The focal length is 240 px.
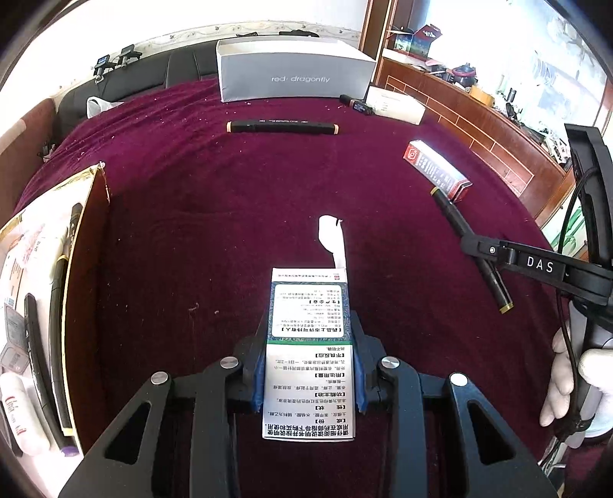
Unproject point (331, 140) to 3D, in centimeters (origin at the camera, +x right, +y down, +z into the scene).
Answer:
(3.1, -15.1, 27.0)

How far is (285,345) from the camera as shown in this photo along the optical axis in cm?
8.7

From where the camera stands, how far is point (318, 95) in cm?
36.7

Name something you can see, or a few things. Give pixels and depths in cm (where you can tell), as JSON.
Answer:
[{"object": "grey shoe box", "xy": [291, 74], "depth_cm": 31.0}, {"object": "cardboard box", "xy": [46, 290]}, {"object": "maroon tablecloth", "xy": [213, 215], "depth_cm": 17.5}]

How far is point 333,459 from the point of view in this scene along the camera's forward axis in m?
0.09

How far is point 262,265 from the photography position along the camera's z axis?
154 mm

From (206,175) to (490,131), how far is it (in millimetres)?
980

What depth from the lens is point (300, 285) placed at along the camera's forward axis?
101 millimetres

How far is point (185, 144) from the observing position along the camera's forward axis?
23.6 cm

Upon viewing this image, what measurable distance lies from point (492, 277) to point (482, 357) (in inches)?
2.93

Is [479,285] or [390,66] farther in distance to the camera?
[390,66]

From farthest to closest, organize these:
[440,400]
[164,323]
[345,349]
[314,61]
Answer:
[314,61] > [164,323] > [345,349] > [440,400]

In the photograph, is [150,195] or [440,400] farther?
[150,195]

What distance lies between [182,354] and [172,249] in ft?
0.26

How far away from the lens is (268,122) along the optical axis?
0.26 meters

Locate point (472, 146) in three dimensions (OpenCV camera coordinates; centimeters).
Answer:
(66.9, -46.1, 70.0)

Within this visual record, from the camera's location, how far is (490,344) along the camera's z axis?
0.444 ft
